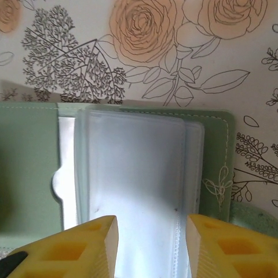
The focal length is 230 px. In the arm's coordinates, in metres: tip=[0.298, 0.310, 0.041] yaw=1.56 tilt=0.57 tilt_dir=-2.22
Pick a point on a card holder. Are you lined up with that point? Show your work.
Card holder: pixel (14, 151)
Where the gripper would land: (170, 207)
Error right in the picture ≈ -0.103 m
Error up in the picture ≈ 0.024 m
Picture right, in the arm's axes = (cos(yaw), sin(yaw)) = (cos(1.56), sin(1.56)) = (0.011, 1.000)
Picture up, in the arm's axes = (-sin(yaw), cos(yaw)) = (-1.000, 0.011)
Move = error right · picture right + error up · picture up = -0.103 · (0.011, 1.000) + 0.024 · (-1.000, 0.011) = (-0.025, -0.103) m
Goal = tip + move = (0.298, 0.310) + (-0.025, -0.103) = (0.273, 0.207) m
Length of the move = √((-0.025)² + (-0.103)²) = 0.106 m
Lined up (within 0.02 m)? 0.106 ≥ 0.02, so no
